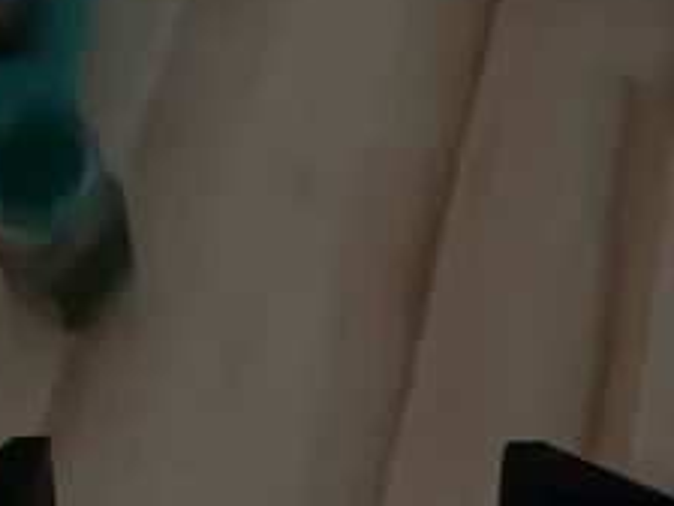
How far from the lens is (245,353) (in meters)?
0.403

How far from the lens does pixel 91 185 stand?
30.4 centimetres

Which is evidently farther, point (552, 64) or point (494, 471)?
point (552, 64)

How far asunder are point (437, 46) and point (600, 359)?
157 mm

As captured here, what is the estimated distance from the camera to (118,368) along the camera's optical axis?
0.392 metres

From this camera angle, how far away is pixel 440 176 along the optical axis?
442 mm

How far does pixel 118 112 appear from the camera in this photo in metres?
0.430

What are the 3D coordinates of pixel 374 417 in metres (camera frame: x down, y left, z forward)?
(0.067, -0.014, 0.402)

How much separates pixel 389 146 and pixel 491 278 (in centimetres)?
7.3

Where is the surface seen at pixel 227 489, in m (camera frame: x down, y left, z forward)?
(0.094, 0.044, 0.383)

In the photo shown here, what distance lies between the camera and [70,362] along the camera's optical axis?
0.390 metres

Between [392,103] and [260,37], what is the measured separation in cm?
6.7

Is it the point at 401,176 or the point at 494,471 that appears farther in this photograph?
the point at 401,176

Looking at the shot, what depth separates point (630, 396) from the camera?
0.420m

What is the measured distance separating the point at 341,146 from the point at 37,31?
139mm

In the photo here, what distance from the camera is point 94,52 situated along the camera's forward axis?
0.439m

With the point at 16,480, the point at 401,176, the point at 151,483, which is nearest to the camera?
the point at 16,480

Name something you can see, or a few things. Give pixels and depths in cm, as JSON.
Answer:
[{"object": "jar", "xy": [46, 215], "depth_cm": 29.9}]
